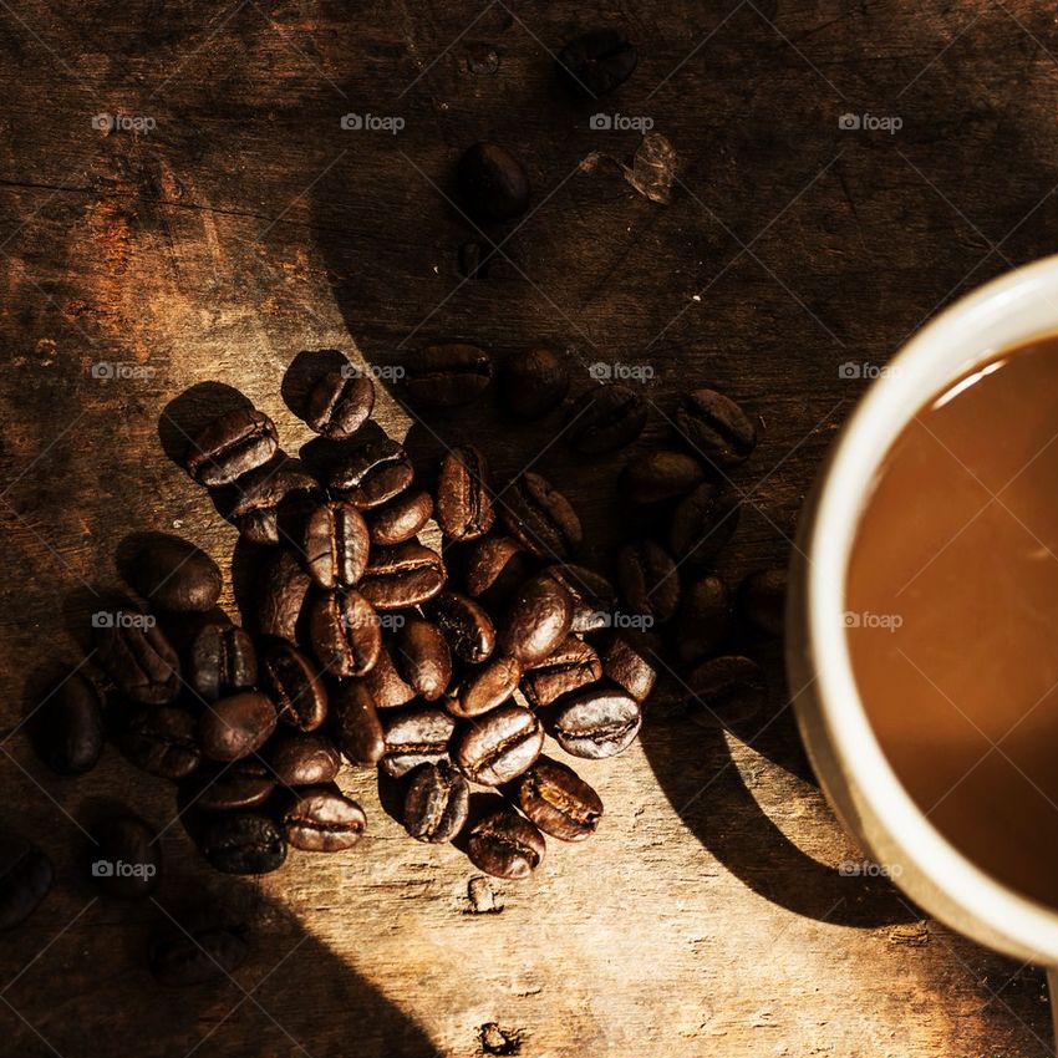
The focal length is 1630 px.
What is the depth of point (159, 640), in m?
0.20
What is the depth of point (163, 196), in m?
0.20
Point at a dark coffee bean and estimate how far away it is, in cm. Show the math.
Location: (69, 725)
Opposite edges: (66, 774), (71, 672)
Apparent size = √((71 − 66)² + (774 − 672)²) = 102 px
Actual size ≈ 1.2 cm
Distance = focal length × actual size / apparent size = 1630 × 1.2 / 102 = 19.2 cm
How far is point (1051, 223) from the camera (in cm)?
20.2
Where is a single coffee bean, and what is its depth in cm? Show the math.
Location: (557, 800)
Opposite edges: (522, 774), (596, 828)
Apparent size = √((596 − 522)² + (828 − 774)²) = 92 px
Actual size ≈ 1.1 cm
Distance = focal length × actual size / apparent size = 1630 × 1.1 / 92 = 19.5 cm
